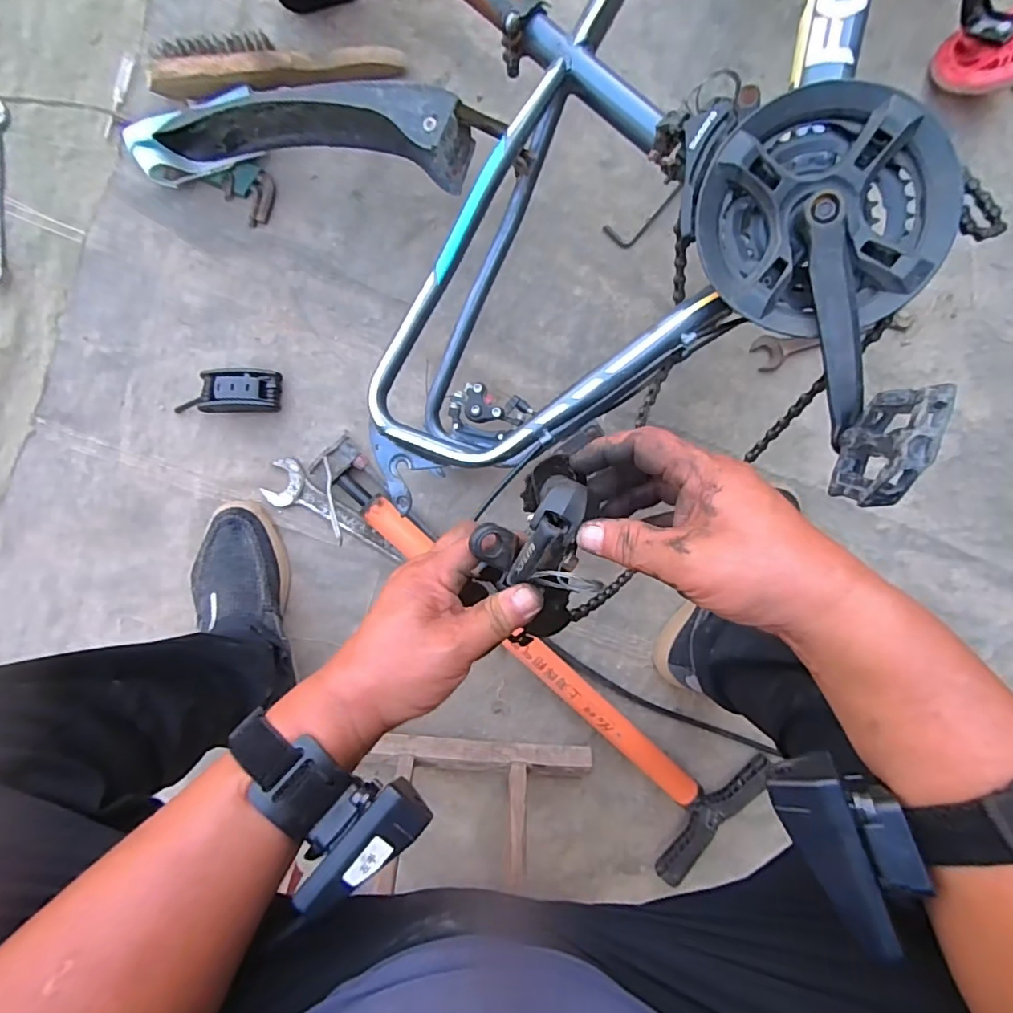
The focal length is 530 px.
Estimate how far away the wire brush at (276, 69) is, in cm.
54.8
